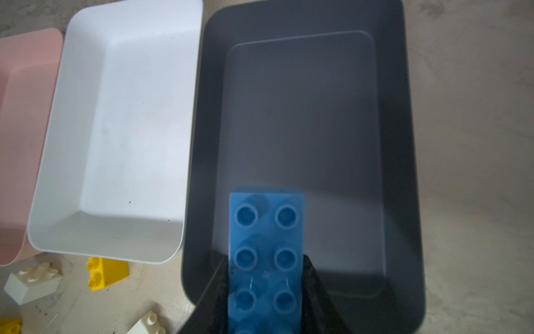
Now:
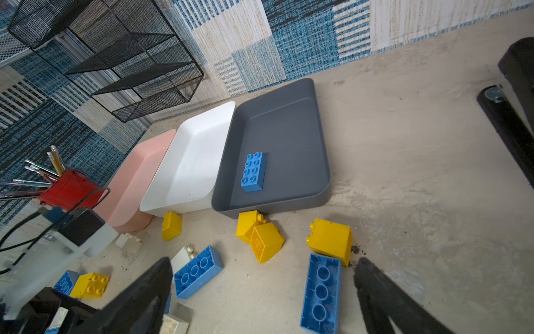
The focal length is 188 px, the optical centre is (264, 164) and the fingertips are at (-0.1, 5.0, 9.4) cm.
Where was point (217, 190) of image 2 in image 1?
[189, 257]
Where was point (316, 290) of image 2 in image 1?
out of view
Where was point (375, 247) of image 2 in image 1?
out of view
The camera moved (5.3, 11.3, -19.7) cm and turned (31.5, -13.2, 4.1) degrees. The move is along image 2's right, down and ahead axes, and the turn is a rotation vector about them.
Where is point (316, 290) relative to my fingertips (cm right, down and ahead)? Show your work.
Match in image 1: out of view, so can't triangulate
Depth ≈ 19.1 cm
Right of the camera ≈ 5.4 cm
Down from the camera ≈ 12.0 cm
Offset = (right, down, depth) - fingertips = (5.4, 12.0, 19.1) - (-0.1, 5.0, 9.4) = (5.5, 7.0, 9.7) cm
Would the fingertips close on that exact spot? no
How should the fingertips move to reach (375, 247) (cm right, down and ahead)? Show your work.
Match in image 1: out of view, so can't triangulate
Depth ≈ 20.7 cm
Right of the camera ≈ 12.3 cm
Down from the camera ≈ 8.5 cm
Offset = (right, down, depth) - fingertips = (12.3, 8.5, 20.7) - (-0.1, 5.0, 9.4) = (12.4, 3.5, 11.3) cm
Would the fingertips close on that exact spot? no
